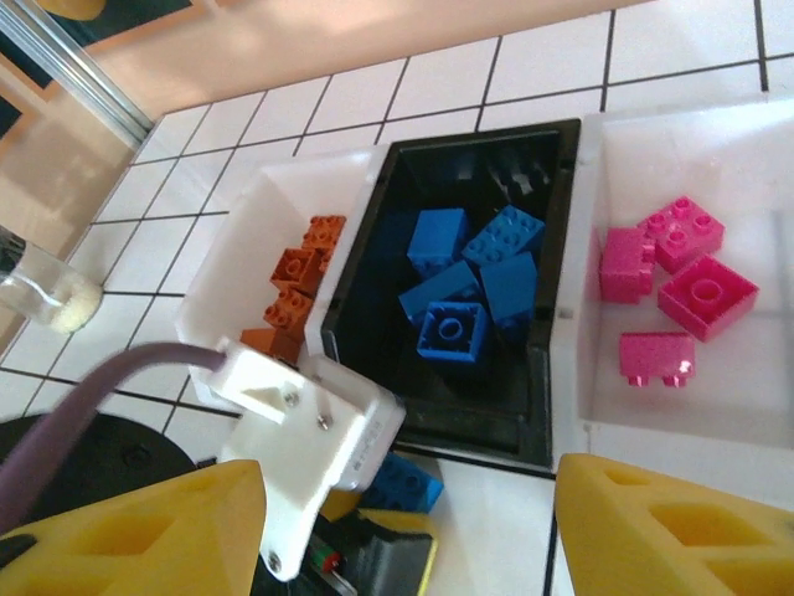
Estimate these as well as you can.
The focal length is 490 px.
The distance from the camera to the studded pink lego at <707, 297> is 24.9 cm.
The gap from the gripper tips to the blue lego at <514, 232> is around 24.9 cm.
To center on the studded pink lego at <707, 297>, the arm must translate right.
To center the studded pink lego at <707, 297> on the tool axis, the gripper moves 15.7 cm right and 3.6 cm down.
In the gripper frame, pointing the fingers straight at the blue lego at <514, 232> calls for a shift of 7.3 cm right and 2.8 cm down.
